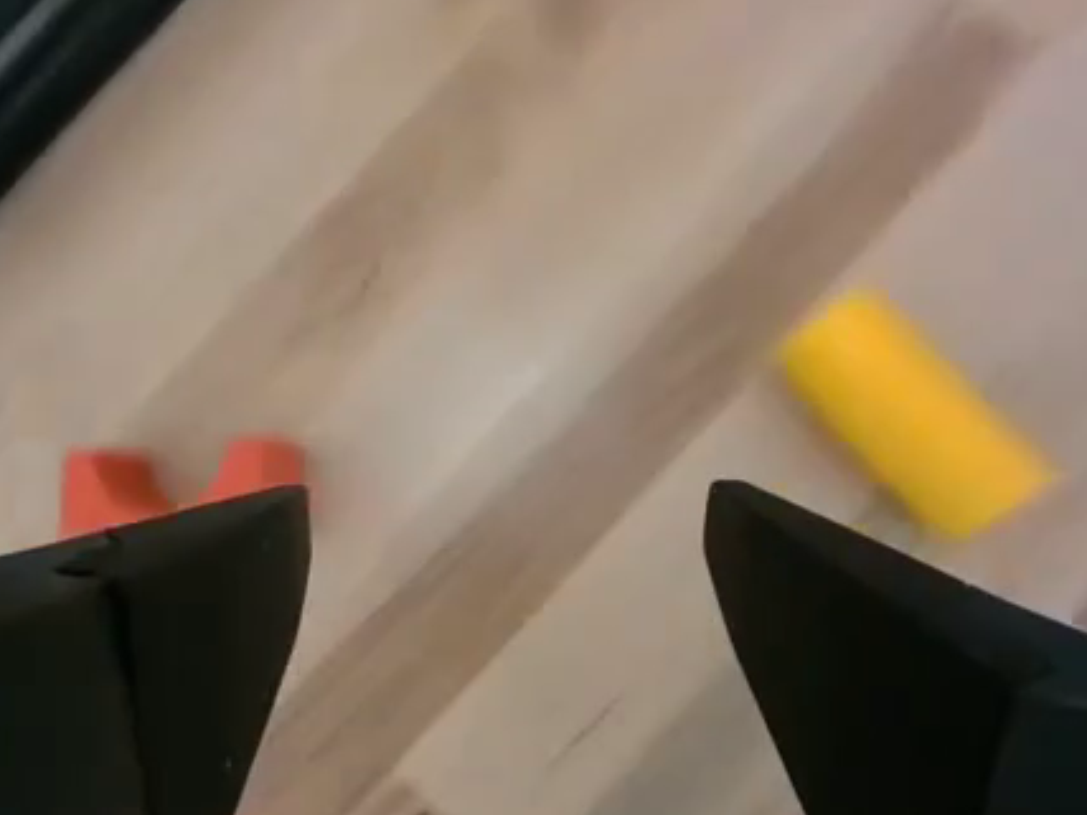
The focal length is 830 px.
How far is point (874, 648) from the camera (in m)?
0.073
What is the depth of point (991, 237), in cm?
21.8
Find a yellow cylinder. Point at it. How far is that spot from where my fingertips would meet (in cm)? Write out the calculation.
Where the fingertips would meet: at (506, 522), depth ~ 11.0 cm
Yellow cylinder: at (882, 387), depth ~ 19.3 cm
Forward = object depth - fingertip depth = 19.3 - 11.0 = 8.3 cm
Right of the fingertips ~ 9.7 cm
Down from the fingertips ~ -1.7 cm
Distance = sqrt(forward**2 + right**2 + down**2) = sqrt(8.3**2 + 9.7**2 + (-1.7)**2) = 12.9 cm
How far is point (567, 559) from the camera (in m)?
0.225
